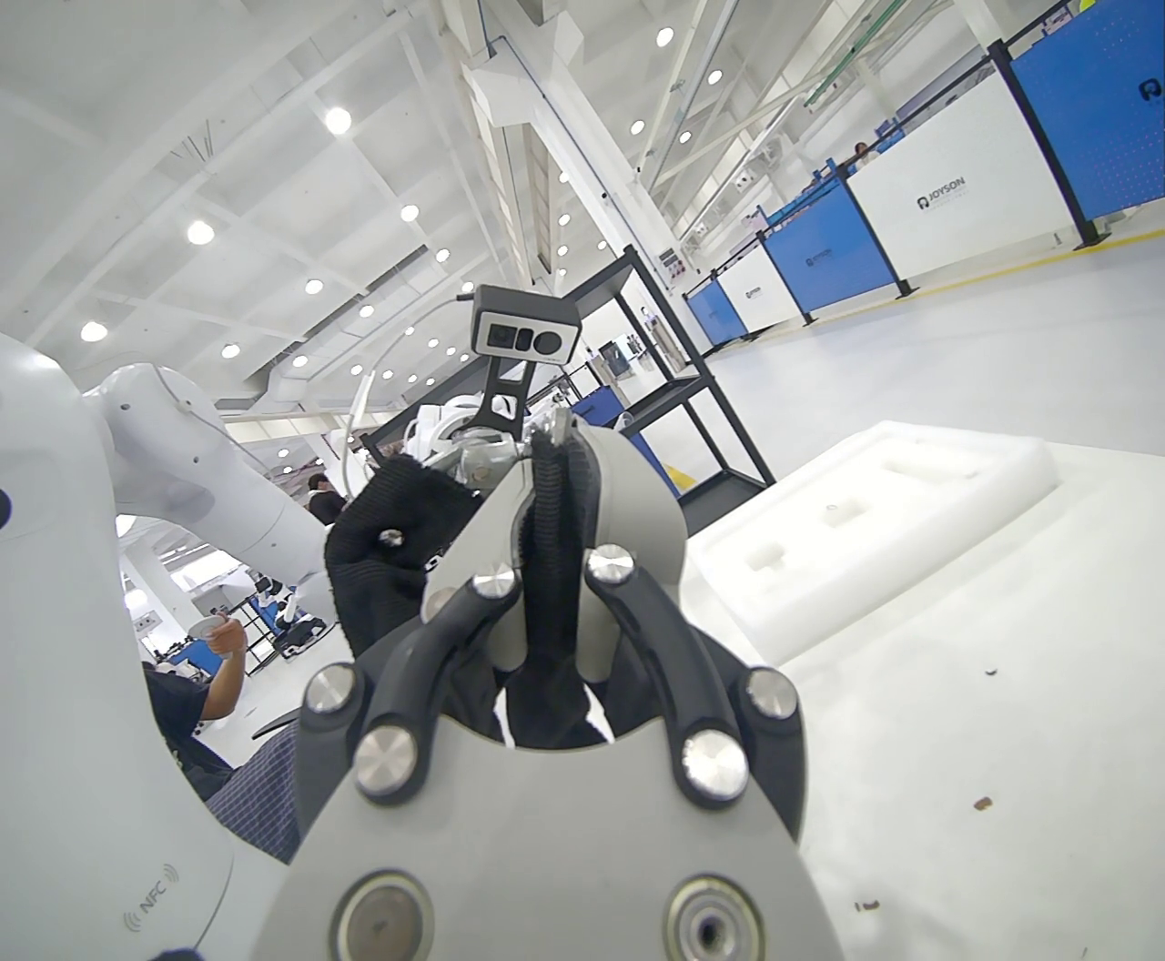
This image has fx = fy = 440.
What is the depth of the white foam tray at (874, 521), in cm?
41.0
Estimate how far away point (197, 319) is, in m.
3.417
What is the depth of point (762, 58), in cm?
419.0
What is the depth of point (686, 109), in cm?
400.0
